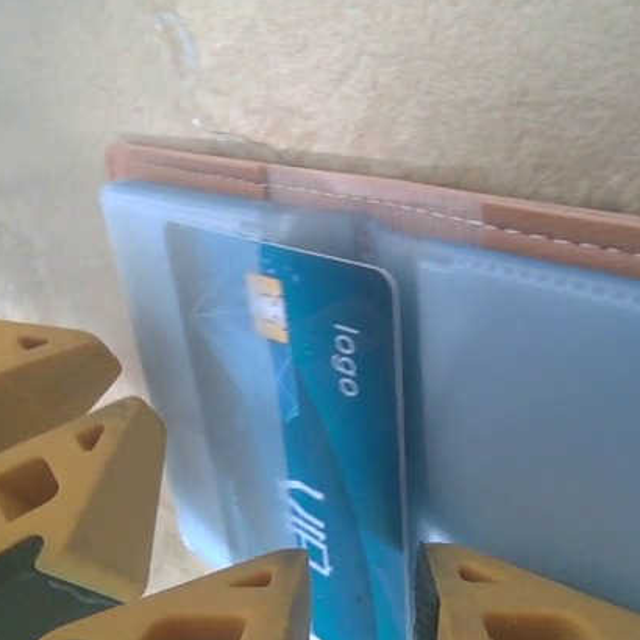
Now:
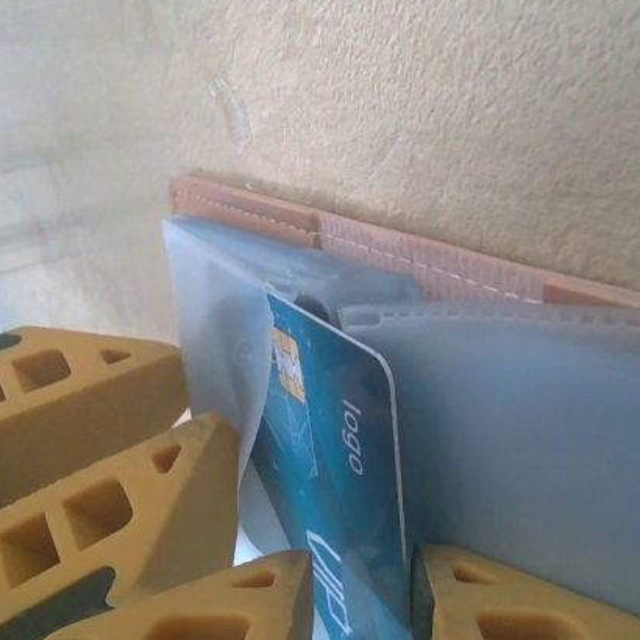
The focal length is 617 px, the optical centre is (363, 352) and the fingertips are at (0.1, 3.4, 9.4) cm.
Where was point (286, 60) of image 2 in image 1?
out of view
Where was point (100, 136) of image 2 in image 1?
[17, 84]
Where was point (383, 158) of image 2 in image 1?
[344, 83]
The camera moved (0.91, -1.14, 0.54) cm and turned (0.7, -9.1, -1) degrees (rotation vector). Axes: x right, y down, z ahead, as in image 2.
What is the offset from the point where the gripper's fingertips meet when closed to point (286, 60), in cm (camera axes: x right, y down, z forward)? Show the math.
Same point in image 1: out of view, so can't triangulate
Estimated depth ≈ 9.1 cm
Right of the camera = (x - centre x) * depth / focal length = (286 - 363) * 9.1 / 617 = -1.1 cm
Down from the camera = (y - centre y) * depth / focal length = (60 - 352) * 9.1 / 617 = -4.3 cm
Offset = (right, down, depth) - fingertips = (-1.1, -4.3, 9.1) - (0.1, 3.4, 9.4) = (-1.2, -7.7, -0.3) cm
Would closing now pinch that exact spot? no
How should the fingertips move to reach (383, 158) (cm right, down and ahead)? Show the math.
Same point in image 1: (344, 83)
Lens distortion: small
Corrected for the turn = (344, 83) rotated by (-0.7, 9.1, 1) degrees = (447, 90)
Parallax in y = 90 - 158 = -68 px
Pixels from centre = 90 - 352 = -262 px
Depth = (focal length * move down - pixels from centre * move ahead) / parallax = (617 * (-1.14) - (-262) * 0.54) / (-68) = (-703.38 - (-141.48)) / (-68) = -561.9 / (-68) = 8.3 cm
Right of the camera = (x - centre x) * depth / focal length = (383 - 363) * 8.3 / 617 = 0.3 cm
Down from the camera = (y - centre y) * depth / focal length = (158 - 352) * 8.3 / 617 = -2.6 cm
Offset = (right, down, depth) - fingertips = (0.3, -2.6, 8.3) - (0.1, 3.4, 9.4) = (0.2, -6.0, -1.1) cm
Would closing now pinch that exact spot? no
